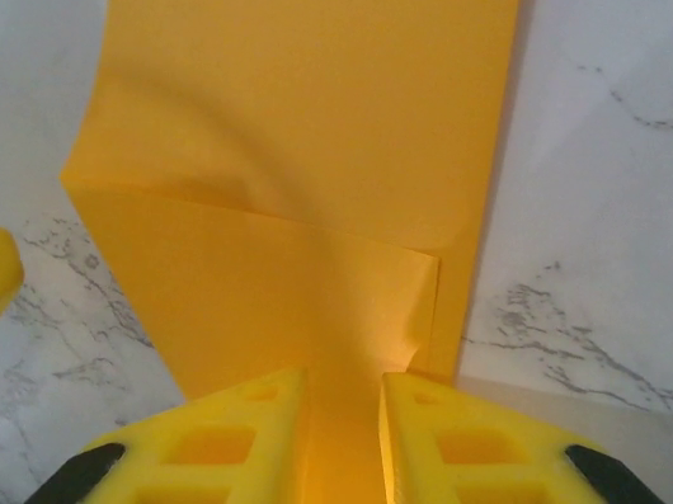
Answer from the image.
Q: From the jaws, how far left or right is the paper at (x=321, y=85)?
A: 5 mm to the left
Q: In the gripper's own frame, where vertically is the paper compared with the gripper's line of pointing?
A: 52 mm up
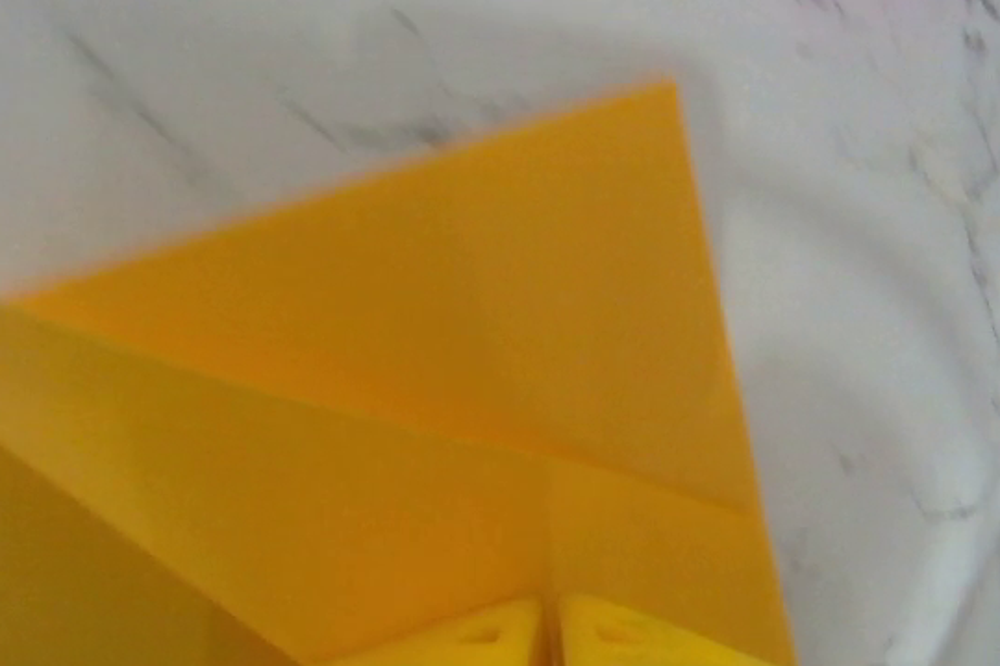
Q: From the jaws, how far left or right is the paper at (x=413, y=335)?
A: 15 mm to the left
Q: In the gripper's own frame, where vertically is the paper at (x=413, y=335) compared with the gripper's line of pointing?
A: 41 mm up
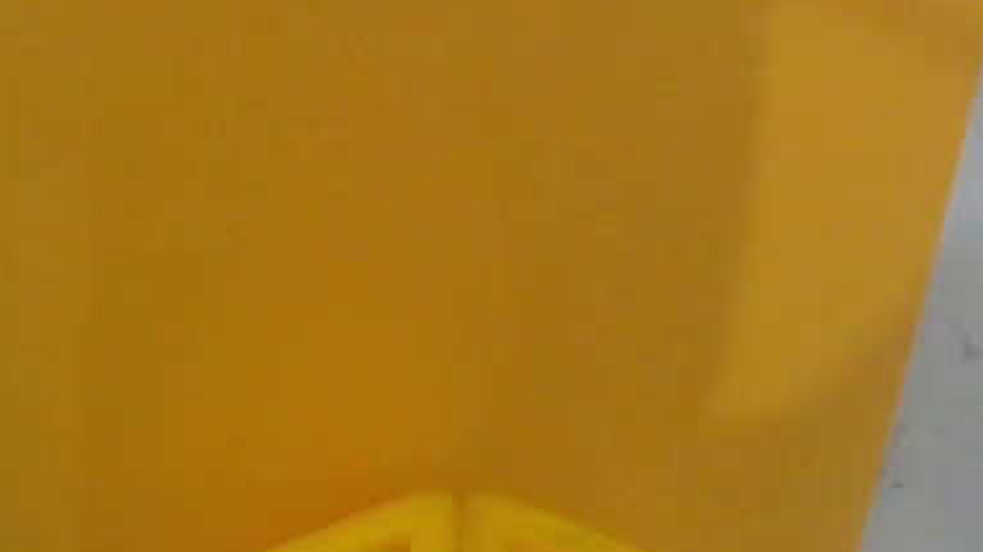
Q: In the gripper's own frame, where vertically is the paper at (x=453, y=193) compared with the gripper's line of pointing?
A: 34 mm up
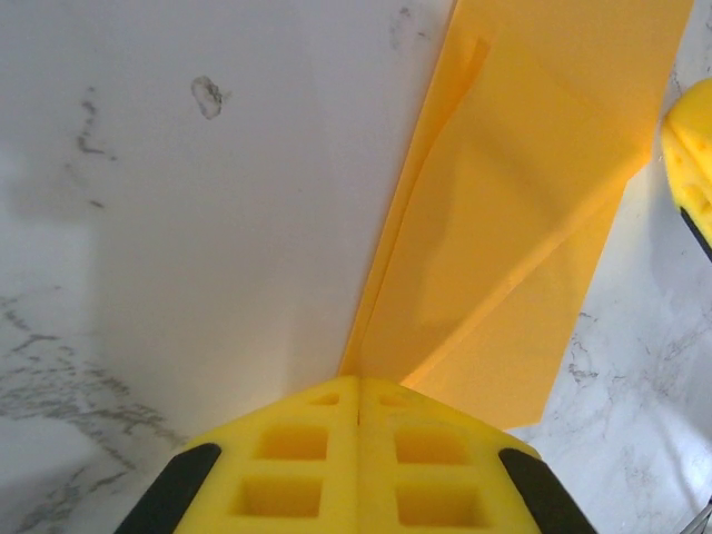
Q: In the gripper's own frame, where vertically is the paper at (x=523, y=190) compared with the gripper's line of pointing?
A: 36 mm up
